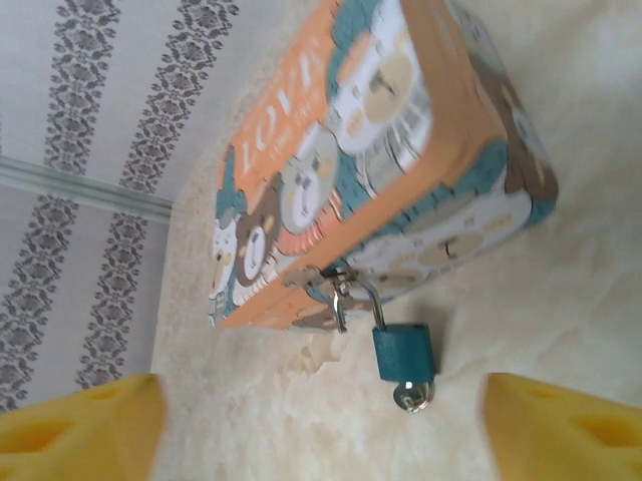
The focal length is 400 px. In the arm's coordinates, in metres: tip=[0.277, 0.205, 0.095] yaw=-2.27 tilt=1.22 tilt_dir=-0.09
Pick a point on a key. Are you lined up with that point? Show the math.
Key: pixel (413, 396)
Going straight down, the gripper lands at: (535, 401)
Error right in the image ≈ -0.054 m
Error up in the image ≈ 0.005 m
Image right, in the arm's axes = (cos(yaw), sin(yaw)) = (cos(-2.27), sin(-2.27)) = (-0.644, -0.765)
Image up, in the arm's axes = (-sin(yaw), cos(yaw)) = (0.765, -0.644)
Move = error right × image right + error up × image up = -0.054 × (-0.644, -0.765) + 0.005 × (0.765, -0.644) = (0.039, 0.038) m
Goal = tip + move = (0.277, 0.205) + (0.039, 0.038) = (0.316, 0.243) m
Distance to move = √(0.039² + 0.038²) = 0.054 m
Lined up (within 0.02 m)? 0.054 ≥ 0.02, so no
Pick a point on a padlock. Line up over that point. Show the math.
Padlock: pixel (404, 351)
Going straight down, the gripper lands at: (535, 401)
Error right in the image ≈ -0.042 m
Error up in the image ≈ 0.022 m
Image right, in the arm's axes = (cos(yaw), sin(yaw)) = (cos(-2.27), sin(-2.27)) = (-0.644, -0.765)
Image up, in the arm's axes = (-sin(yaw), cos(yaw)) = (0.765, -0.644)
Move = error right × image right + error up × image up = -0.042 × (-0.644, -0.765) + 0.022 × (0.765, -0.644) = (0.044, 0.018) m
Goal = tip + move = (0.277, 0.205) + (0.044, 0.018) = (0.321, 0.223) m
Distance to move = √(0.044² + 0.018²) = 0.048 m
Lined up before moving (within 0.02 m)? 0.048 ≥ 0.02, so no
